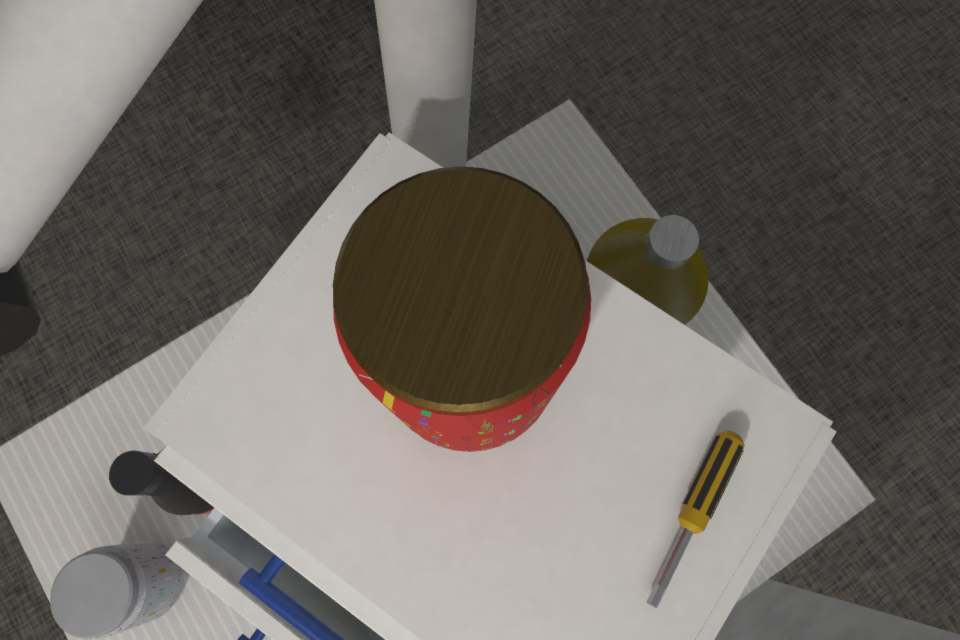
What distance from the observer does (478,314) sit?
23.1cm

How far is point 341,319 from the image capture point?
0.232m

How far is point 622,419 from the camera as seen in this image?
14.74 inches

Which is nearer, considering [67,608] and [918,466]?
[67,608]

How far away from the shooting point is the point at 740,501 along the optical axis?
0.365 metres

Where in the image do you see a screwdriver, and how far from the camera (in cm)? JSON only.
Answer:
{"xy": [701, 502], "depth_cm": 35.1}

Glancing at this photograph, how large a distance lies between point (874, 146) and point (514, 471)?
1452 mm

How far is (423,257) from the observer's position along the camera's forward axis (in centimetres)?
23.6

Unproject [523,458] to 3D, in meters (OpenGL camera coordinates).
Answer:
(0.022, -0.070, -0.370)

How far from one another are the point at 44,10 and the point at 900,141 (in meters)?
1.627

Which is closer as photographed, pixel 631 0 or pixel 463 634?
pixel 463 634

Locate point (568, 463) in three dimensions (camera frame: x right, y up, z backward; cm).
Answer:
(4.4, -7.2, -37.0)

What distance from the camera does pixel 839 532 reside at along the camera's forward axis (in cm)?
133.0

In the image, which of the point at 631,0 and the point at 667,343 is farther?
the point at 631,0

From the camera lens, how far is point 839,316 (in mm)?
1424

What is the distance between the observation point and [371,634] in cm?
55.2

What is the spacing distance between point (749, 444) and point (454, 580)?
0.531 feet

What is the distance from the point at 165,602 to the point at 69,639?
11.2 centimetres
